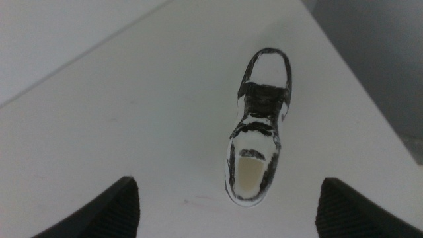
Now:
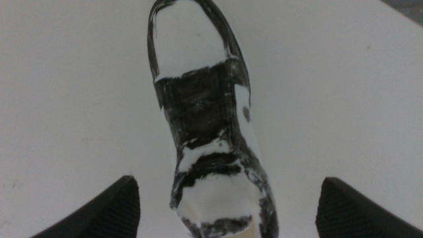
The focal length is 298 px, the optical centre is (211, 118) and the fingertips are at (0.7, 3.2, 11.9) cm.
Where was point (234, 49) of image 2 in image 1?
[290, 86]
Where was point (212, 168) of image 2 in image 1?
[258, 128]
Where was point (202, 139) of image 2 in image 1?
[259, 115]
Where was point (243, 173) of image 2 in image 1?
[271, 137]
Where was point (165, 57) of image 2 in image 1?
[256, 73]
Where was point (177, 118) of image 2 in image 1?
[250, 101]
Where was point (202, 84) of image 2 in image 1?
[269, 93]
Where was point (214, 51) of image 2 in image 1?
[281, 82]
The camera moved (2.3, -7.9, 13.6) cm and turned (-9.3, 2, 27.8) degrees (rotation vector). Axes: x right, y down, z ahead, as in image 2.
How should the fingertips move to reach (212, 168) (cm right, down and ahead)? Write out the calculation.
Same point in image 1: (258, 128)
Lens distortion: small
Corrected for the turn = (258, 128) rotated by (9.3, -2, -27.8) degrees = (236, 60)
Disparity in y = 60 − 168 = -108 px
Pixels from centre = 60 − 118 = -58 px
Depth = (focal length × move down − pixels from centre × move ahead) / disparity = (298 × (-7.9) − (-58) × 13.6) / (-108) = (-2354.2 − (-788.8)) / (-108) = -1565.4 / (-108) = 14.5 cm
Right of the camera = (x − centre x) × depth / focal length = (212 − 211) × 14.5 / 298 = 0.0 cm
Down from the camera = (y − centre y) × depth / focal length = (168 − 118) × 14.5 / 298 = 2.4 cm
Offset = (right, down, depth) − fingertips = (0.0, 2.4, 14.5) − (0.7, 3.2, 11.9) = (-0.7, -0.8, 2.6) cm
Would closing now pinch that exact spot? no
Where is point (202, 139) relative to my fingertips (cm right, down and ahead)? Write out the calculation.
Same point in image 1: (259, 115)
Lens distortion: small
Corrected for the turn = (259, 115) rotated by (9.3, -2, -27.8) degrees = (231, 48)
Disparity in y = 48 − 139 = -91 px
Pixels from centre = 48 − 118 = -70 px
Depth = (focal length × move down − pixels from centre × move ahead) / disparity = (298 × (-7.9) − (-70) × 13.6) / (-91) = (-2354.2 − (-952)) / (-91) = -1402.2 / (-91) = 15.4 cm
Right of the camera = (x − centre x) × depth / focal length = (202 − 211) × 15.4 / 298 = -0.5 cm
Down from the camera = (y − centre y) × depth / focal length = (139 − 118) × 15.4 / 298 = 1.1 cm
Offset = (right, down, depth) − fingertips = (-0.5, 1.1, 15.4) − (0.7, 3.2, 11.9) = (-1.2, -2.1, 3.5) cm
Would closing now pinch that exact spot? no
